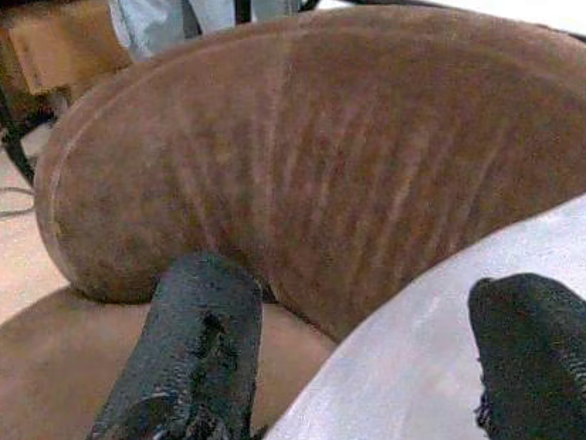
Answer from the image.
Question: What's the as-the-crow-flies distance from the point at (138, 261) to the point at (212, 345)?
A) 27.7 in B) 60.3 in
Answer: A)

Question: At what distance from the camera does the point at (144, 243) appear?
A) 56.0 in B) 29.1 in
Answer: B)

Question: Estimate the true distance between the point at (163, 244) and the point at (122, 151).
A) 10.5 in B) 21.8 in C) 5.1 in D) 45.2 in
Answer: C)

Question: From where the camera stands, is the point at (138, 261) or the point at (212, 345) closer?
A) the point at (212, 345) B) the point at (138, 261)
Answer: A)

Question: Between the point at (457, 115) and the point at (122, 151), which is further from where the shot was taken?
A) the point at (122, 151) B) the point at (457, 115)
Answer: A)

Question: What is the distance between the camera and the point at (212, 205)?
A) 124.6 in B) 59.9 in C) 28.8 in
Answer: C)

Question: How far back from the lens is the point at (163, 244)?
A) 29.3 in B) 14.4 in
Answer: A)

